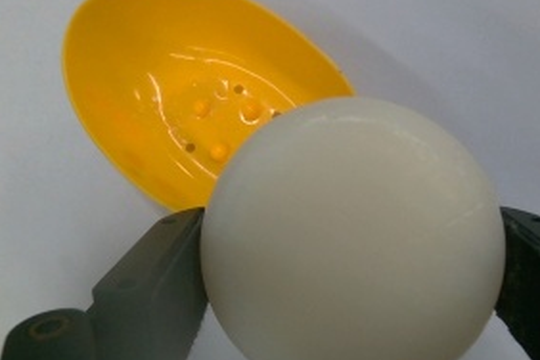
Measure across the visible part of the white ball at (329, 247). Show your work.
Actual size: about 5.8 cm
Edge pixels: (202, 247), (502, 247)
Apparent size = 502 - 202 = 300 px
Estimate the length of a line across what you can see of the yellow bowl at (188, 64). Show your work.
Actual size: about 7.6 cm
Edge pixels: (94, 140), (267, 11)
Apparent size = sqrt((267 - 94)^2 + (140 - 11)^2) = 216 px
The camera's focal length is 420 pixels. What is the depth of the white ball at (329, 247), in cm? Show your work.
Depth = focal length * actual size / apparent size = 420 * 5.8 / 300 = 8.1 cm
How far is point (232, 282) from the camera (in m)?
0.080
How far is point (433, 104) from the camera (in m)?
0.189
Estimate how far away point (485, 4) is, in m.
0.191
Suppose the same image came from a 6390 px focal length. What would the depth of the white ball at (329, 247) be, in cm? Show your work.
Depth = focal length * actual size / apparent size = 6390 * 5.8 / 300 = 123.5 cm
